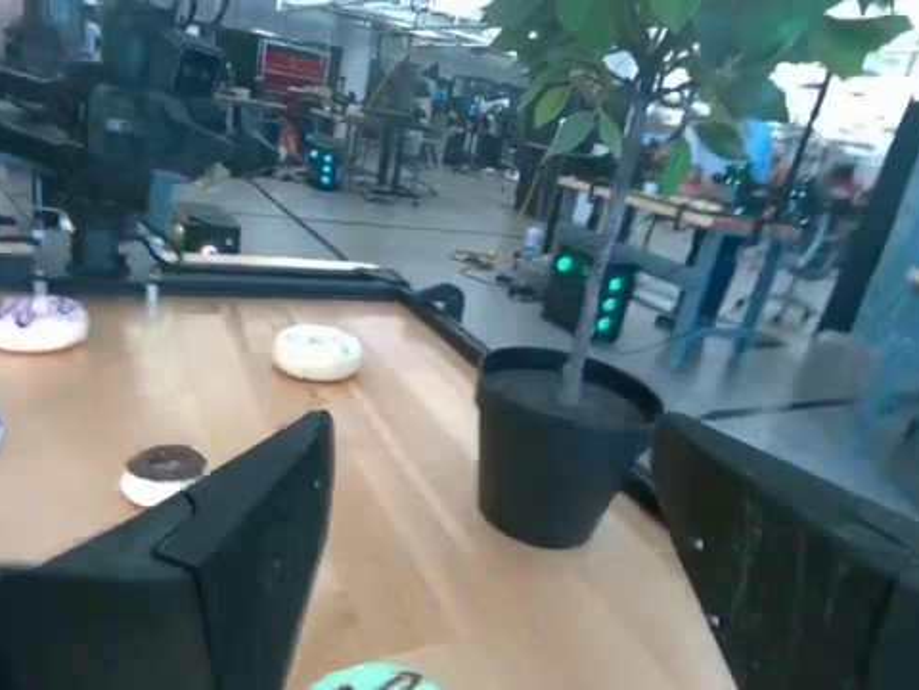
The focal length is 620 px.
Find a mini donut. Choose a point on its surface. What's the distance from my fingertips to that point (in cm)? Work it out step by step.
Where the fingertips would meet: at (484, 451), depth ≈ 10.9 cm
Mini donut: at (167, 466), depth ≈ 38.3 cm
Ahead = object depth - fingertip depth = 38.3 - 10.9 = 27.4 cm
Right of the fingertips ≈ -17.0 cm
Down from the fingertips ≈ 5.6 cm
Straight-line distance = √(ahead² + right² + down²) = √(27.4² + (-17.0)² + 5.6²) = 32.7 cm
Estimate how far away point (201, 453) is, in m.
0.43
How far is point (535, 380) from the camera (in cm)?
43.4
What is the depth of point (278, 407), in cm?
51.4
